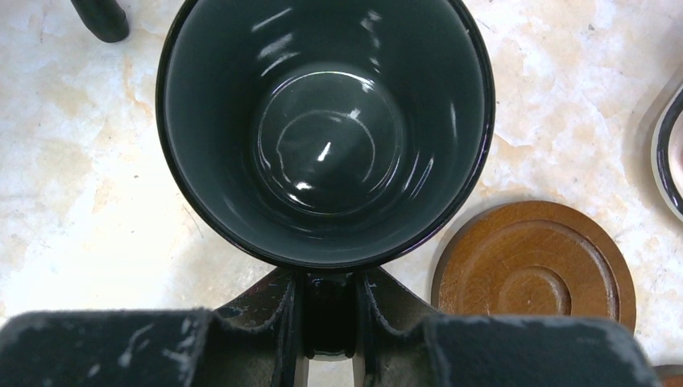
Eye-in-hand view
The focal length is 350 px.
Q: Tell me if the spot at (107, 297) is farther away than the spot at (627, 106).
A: No.
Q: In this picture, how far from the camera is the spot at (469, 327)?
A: 3.3 centimetres.
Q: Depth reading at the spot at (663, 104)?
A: 20.7 centimetres.
